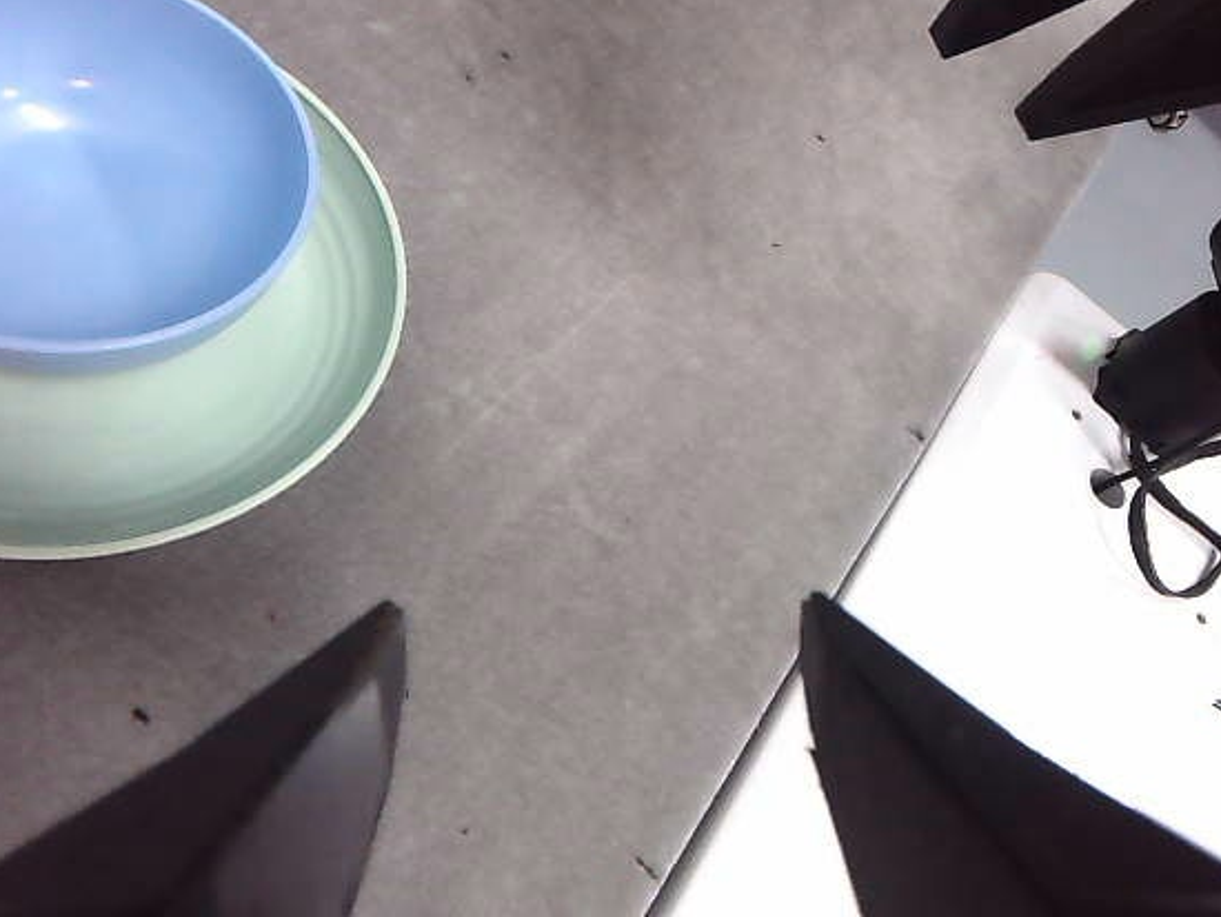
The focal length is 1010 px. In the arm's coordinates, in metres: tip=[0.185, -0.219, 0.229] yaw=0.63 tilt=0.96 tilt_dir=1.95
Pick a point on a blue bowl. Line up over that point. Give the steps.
Blue bowl: at (98, 178)
Where the gripper would land: (372, 851)
Offset right in the picture ≈ -0.111 m
Offset up in the picture ≈ 0.175 m
Picture right, in the arm's axes = (cos(yaw), sin(yaw)) = (cos(0.63), sin(0.63)) = (0.808, 0.589)
Picture up, in the arm's axes = (-sin(yaw), cos(yaw)) = (-0.589, 0.808)
Move = offset right × picture right + offset up × picture up = -0.111 × (0.808, 0.589) + 0.175 × (-0.589, 0.808) = (-0.193, 0.076) m
Goal = tip + move = (0.185, -0.219) + (-0.193, 0.076) = (-0.008, -0.143) m
Length of the move = √((-0.193)² + 0.076²) = 0.207 m
Already lined up (within 0.02 m)? 0.207 ≥ 0.02, so no
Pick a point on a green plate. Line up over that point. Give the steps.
Green plate: at (9, 462)
Where the gripper would land: (372, 851)
Offset right in the picture ≈ -0.112 m
Offset up in the picture ≈ 0.085 m
Picture right, in the arm's axes = (cos(yaw), sin(yaw)) = (cos(0.63), sin(0.63)) = (0.808, 0.589)
Picture up, in the arm's axes = (-sin(yaw), cos(yaw)) = (-0.589, 0.808)
Move = offset right × picture right + offset up × picture up = -0.112 × (0.808, 0.589) + 0.085 × (-0.589, 0.808) = (-0.141, 0.003) m
Goal = tip + move = (0.185, -0.219) + (-0.141, 0.003) = (0.044, -0.216) m
Length of the move = √((-0.141)² + 0.003²) = 0.141 m
Already lined up (within 0.02 m)? 0.141 ≥ 0.02, so no
